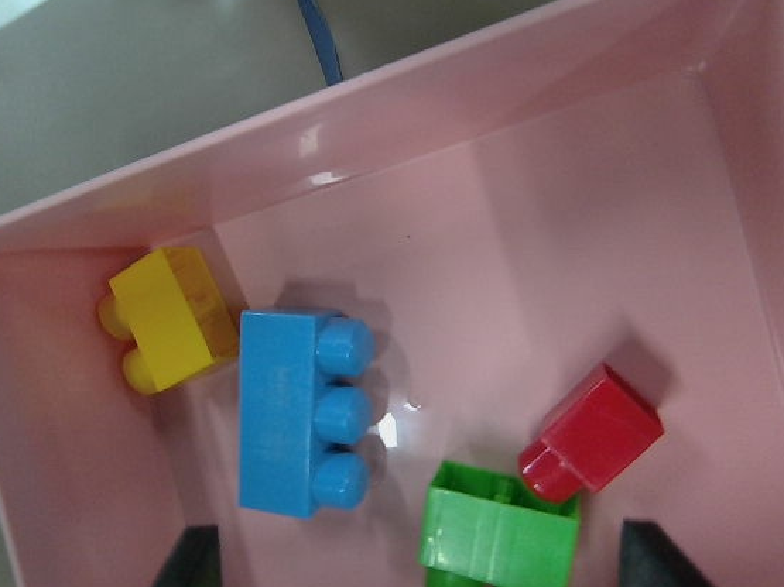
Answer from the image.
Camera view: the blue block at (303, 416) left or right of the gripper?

Pretty sure it's left.

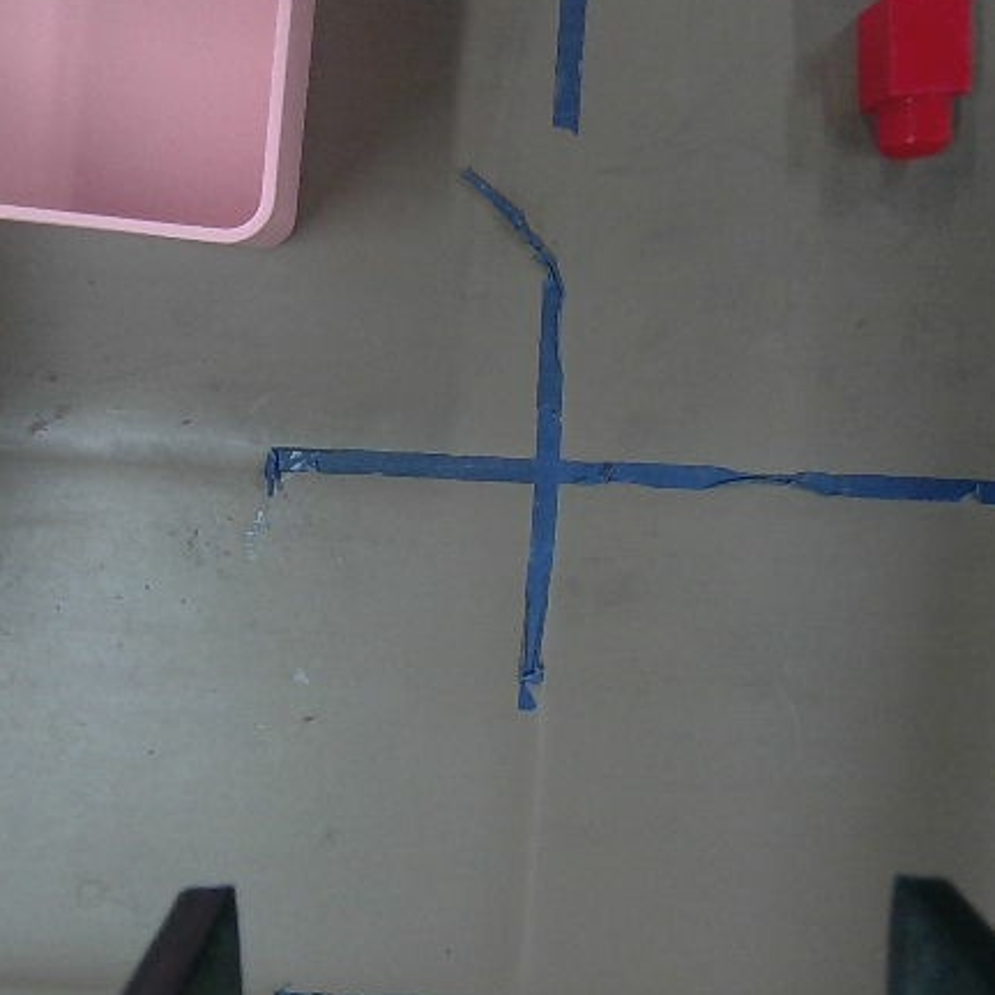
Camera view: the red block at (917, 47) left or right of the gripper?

Pretty sure it's right.

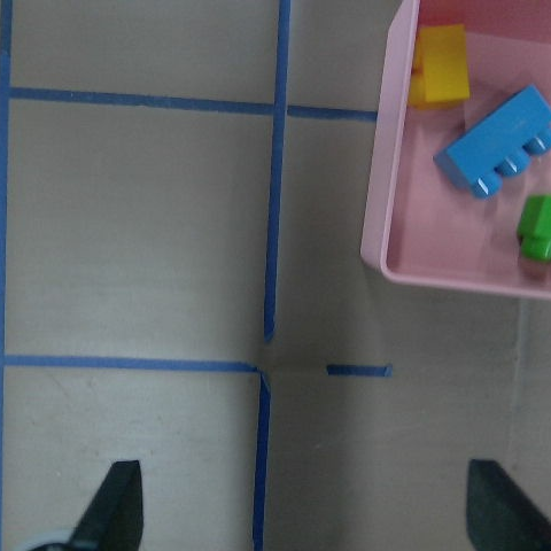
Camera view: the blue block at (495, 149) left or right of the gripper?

Pretty sure it's right.

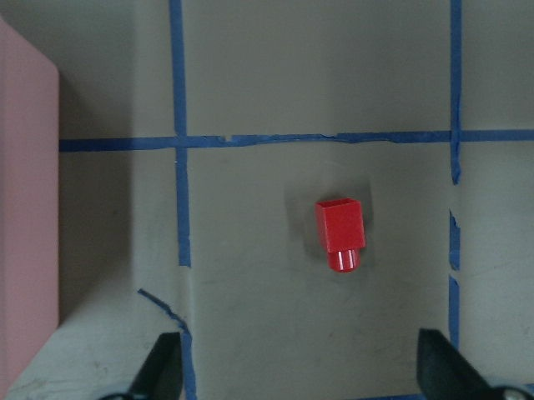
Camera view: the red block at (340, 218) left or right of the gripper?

Pretty sure it's right.

